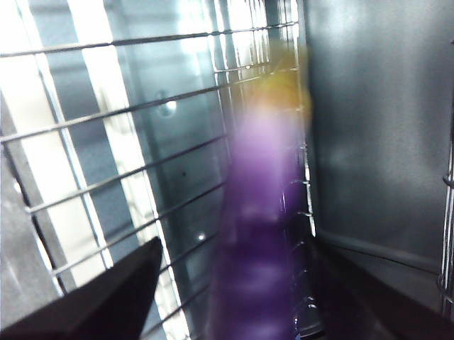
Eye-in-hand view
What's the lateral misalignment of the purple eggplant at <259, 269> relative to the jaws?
right: 1.2 cm

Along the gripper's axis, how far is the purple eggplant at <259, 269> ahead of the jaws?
1.9 cm

